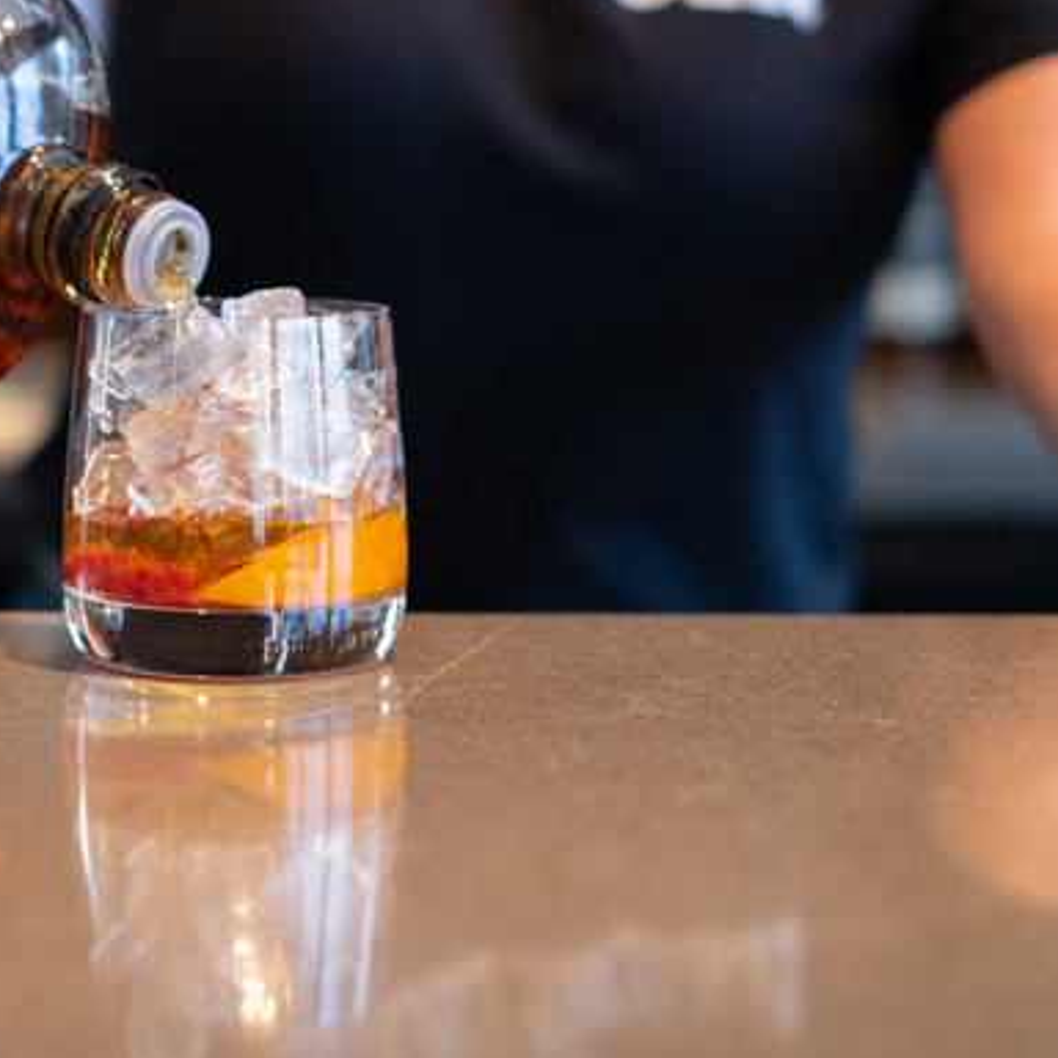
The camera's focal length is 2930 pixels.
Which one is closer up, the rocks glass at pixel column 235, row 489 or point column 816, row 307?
The rocks glass at pixel column 235, row 489 sits closer.
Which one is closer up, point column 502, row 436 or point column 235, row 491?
Point column 235, row 491 sits closer.
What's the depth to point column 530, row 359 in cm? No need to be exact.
Roughly 114 cm from the viewpoint.
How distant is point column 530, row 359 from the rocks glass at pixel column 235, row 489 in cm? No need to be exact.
43 cm or so.
